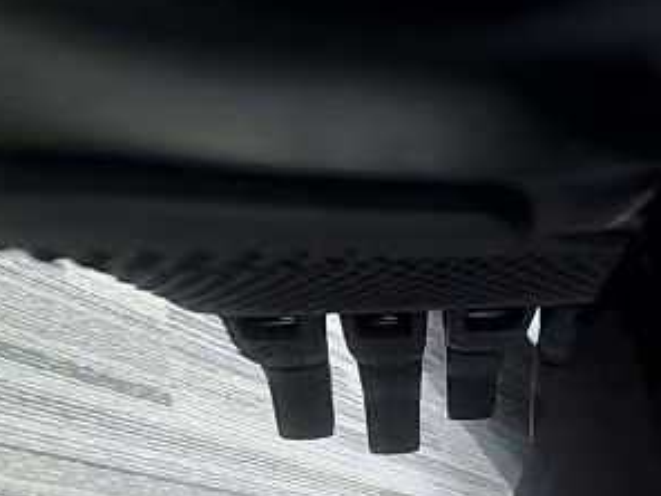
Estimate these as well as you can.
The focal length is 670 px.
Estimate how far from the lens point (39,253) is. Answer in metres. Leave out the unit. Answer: 0.079
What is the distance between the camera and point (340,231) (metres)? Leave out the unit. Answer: 0.070
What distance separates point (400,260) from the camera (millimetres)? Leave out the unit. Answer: 78
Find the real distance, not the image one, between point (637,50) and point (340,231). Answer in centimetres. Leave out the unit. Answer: 3.2
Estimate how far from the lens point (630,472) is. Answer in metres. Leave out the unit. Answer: 0.061
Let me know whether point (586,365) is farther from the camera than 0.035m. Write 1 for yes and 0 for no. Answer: 1
